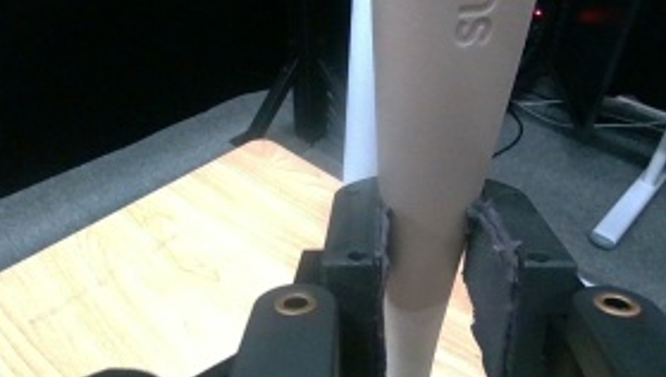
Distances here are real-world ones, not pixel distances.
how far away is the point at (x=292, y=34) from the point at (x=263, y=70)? approx. 18.7 cm
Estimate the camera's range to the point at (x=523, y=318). approx. 7.4 cm
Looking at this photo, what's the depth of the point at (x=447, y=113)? approx. 7.7 cm
